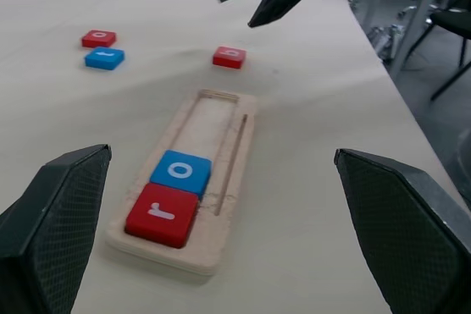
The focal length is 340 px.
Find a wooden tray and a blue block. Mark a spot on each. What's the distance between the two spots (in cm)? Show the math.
Wooden tray: at (212, 126), depth ≈ 24.6 cm
Blue block: at (180, 171), depth ≈ 18.8 cm
Offset across the image ≈ 3.4 cm
Depth offset = 24.6 − 18.8 = 5.8 cm
Distance = √(offset across the image² + depth offset²) = √(3.4² + 5.8²) = 6.7 cm
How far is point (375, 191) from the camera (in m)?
0.08
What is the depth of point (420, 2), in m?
1.48
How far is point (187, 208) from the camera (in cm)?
16.6
